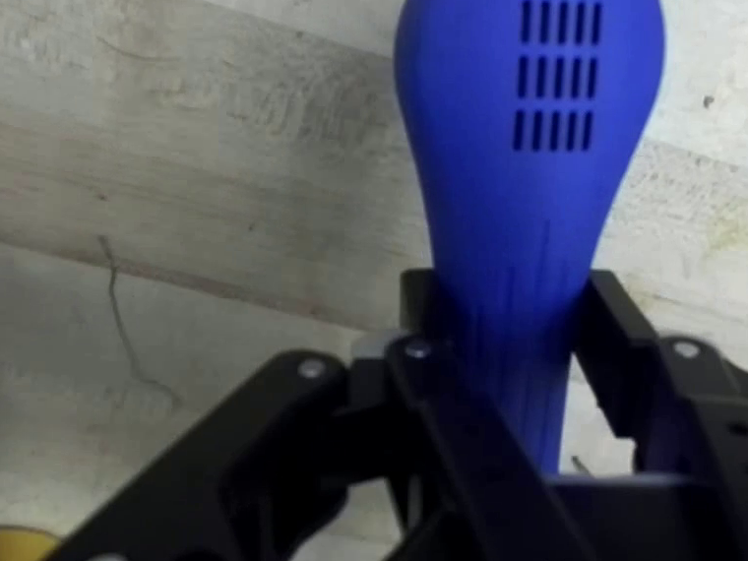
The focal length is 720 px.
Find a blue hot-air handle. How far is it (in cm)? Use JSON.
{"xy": [530, 28], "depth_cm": 12.4}
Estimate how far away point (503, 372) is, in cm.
15.7
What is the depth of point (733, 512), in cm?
8.0
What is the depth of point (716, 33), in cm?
22.1
